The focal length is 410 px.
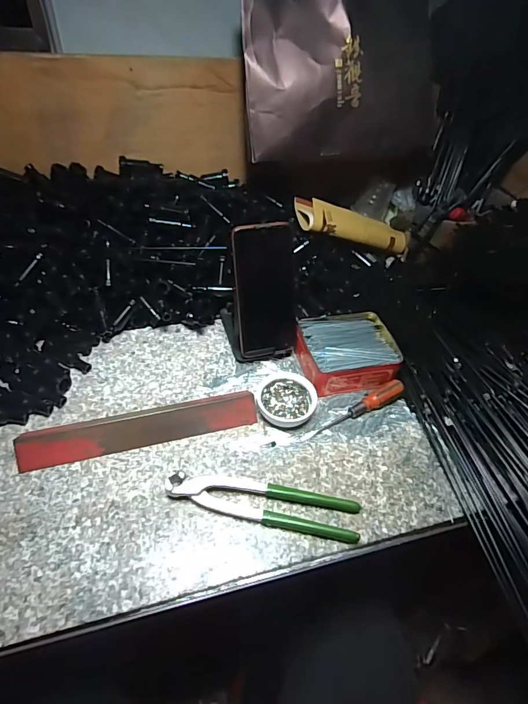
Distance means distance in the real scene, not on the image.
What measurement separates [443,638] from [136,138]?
1.082 m

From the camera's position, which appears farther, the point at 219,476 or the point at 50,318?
the point at 50,318

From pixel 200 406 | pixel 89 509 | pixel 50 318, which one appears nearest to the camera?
pixel 89 509

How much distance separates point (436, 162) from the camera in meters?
0.712

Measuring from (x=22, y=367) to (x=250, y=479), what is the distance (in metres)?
0.323

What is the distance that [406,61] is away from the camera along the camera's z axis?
0.584 meters

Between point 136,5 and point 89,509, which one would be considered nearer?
point 89,509

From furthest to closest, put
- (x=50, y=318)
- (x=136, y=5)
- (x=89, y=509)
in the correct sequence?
(x=136, y=5), (x=50, y=318), (x=89, y=509)

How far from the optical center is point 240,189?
2.363ft

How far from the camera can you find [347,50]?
0.559 meters

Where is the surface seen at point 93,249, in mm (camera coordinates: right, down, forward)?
(-237, -143, 574)

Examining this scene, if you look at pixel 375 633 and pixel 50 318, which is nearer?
pixel 375 633

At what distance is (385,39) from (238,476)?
61.0 centimetres

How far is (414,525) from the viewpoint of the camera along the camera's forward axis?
43.7 centimetres

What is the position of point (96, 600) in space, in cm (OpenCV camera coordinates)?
(-14.8, 22.0, 36.7)

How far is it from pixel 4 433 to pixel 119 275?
244mm

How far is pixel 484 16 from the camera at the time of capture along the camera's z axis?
78.6 cm

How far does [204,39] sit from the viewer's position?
659 mm

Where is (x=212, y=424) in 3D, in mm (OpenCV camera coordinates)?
(-61, 86, 493)

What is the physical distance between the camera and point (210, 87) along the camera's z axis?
2.042 feet

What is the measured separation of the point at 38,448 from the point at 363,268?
1.853ft

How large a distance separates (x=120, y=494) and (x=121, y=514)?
23 mm

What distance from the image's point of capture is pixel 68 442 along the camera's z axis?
44.8 centimetres
